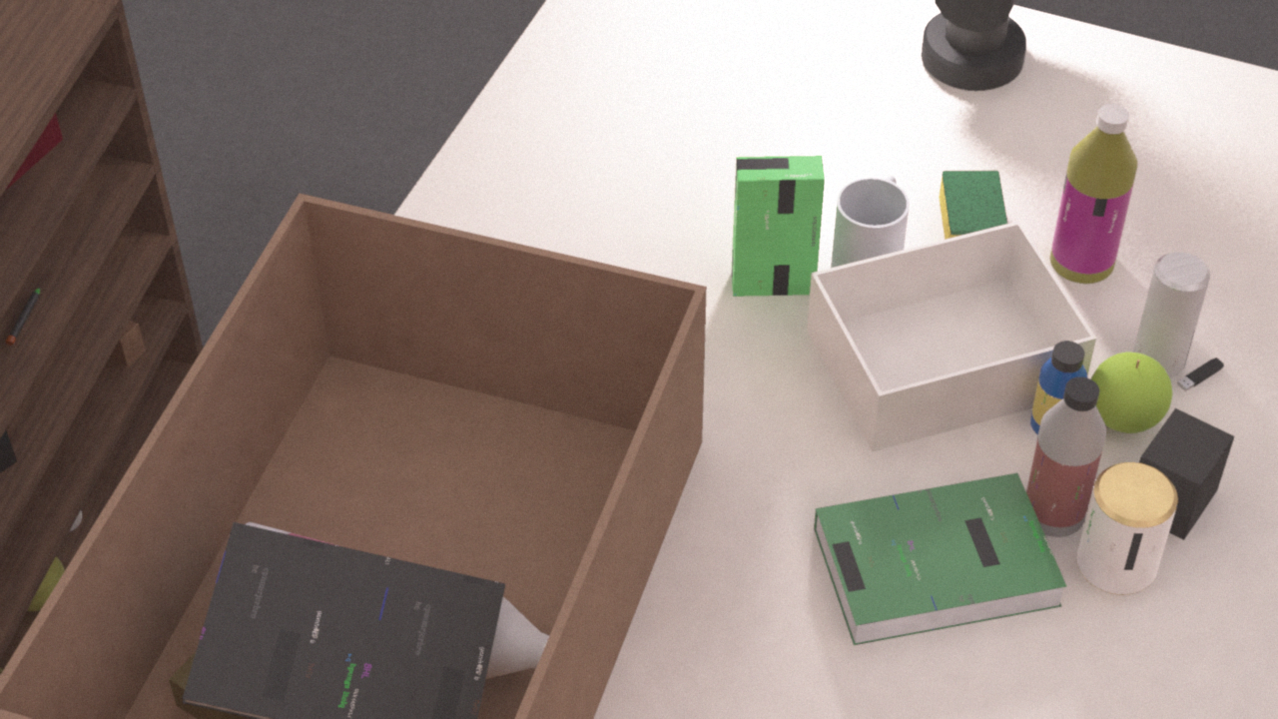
> i need the depth for the book seen at (938, 558)
Answer in feet. Round it.
6 ft
> Distance of the mug seen at (869, 220) from the lens? Answer in feet. Round it.
7 ft
> Depth estimate for pixel (1020, 550), please. Answer in feet. Round it.
6 ft
> closest to cam between pixel (172, 377) and pixel (549, 311)?
pixel (549, 311)
